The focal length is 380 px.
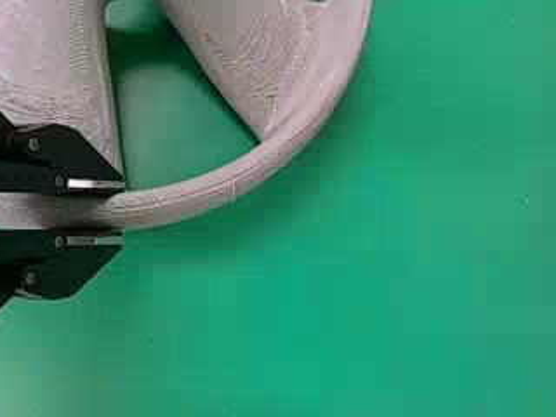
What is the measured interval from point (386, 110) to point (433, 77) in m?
0.056

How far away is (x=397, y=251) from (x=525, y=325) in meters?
0.124

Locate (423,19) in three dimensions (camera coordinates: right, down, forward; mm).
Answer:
(121, -158, 315)

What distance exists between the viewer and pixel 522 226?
0.311 meters

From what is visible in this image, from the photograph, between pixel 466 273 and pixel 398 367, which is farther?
pixel 466 273

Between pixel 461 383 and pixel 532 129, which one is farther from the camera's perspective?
pixel 532 129

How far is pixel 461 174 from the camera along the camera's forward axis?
12.02 inches

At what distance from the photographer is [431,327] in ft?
0.906

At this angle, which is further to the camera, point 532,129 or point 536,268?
point 532,129

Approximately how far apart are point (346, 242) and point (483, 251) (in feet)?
0.387

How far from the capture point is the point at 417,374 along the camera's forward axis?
0.876ft

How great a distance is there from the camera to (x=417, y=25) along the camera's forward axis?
0.313 m

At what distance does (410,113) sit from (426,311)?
0.154 meters

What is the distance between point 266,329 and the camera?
24.7cm

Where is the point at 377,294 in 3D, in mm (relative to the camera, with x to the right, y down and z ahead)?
(72, 62, 272)

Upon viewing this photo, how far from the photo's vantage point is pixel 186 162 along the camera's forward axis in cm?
24.3

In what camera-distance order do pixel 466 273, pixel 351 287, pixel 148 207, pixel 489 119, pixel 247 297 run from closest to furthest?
pixel 148 207, pixel 247 297, pixel 351 287, pixel 466 273, pixel 489 119

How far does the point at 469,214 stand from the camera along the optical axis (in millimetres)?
301

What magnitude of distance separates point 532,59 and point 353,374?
31.7 cm

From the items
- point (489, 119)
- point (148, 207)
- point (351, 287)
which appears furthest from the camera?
point (489, 119)

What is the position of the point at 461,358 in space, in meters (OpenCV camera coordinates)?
(0.136, 0.112, 0.277)

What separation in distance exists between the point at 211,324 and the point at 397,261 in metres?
0.142

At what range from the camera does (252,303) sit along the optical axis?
0.247 metres
